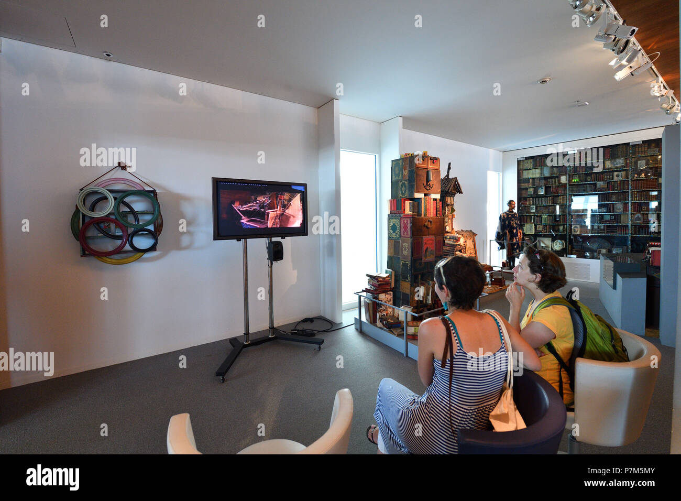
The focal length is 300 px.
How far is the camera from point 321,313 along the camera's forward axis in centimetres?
474

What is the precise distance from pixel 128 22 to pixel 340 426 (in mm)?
3510

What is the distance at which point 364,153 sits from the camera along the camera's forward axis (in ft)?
17.3

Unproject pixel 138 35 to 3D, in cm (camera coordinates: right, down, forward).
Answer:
(-185, -197, 277)

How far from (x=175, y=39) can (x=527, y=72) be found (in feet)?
13.0

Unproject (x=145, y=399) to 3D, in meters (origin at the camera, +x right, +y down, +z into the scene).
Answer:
(-1.68, 1.28, 2.60)

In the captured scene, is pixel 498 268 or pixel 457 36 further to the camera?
pixel 498 268

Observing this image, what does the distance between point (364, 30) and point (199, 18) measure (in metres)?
1.44

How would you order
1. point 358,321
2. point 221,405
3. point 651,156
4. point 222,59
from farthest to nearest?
point 651,156
point 358,321
point 222,59
point 221,405

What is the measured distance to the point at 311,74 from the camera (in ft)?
11.7

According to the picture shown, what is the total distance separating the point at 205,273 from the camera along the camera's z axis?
3754 millimetres

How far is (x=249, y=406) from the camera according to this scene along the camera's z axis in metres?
2.49

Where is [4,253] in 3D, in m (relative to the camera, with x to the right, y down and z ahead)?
(-3.08, 0.03, 2.76)

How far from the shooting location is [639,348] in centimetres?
151

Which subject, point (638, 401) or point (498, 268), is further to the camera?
point (498, 268)

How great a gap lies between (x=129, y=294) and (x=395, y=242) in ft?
10.9

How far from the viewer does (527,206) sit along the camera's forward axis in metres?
8.22

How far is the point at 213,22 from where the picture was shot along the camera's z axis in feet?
8.61

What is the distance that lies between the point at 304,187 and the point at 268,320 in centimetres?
195

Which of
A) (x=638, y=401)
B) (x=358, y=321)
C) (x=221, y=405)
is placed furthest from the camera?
(x=358, y=321)

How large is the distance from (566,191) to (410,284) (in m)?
6.16

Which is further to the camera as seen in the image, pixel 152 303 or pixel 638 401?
pixel 152 303

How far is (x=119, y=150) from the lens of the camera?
3211mm
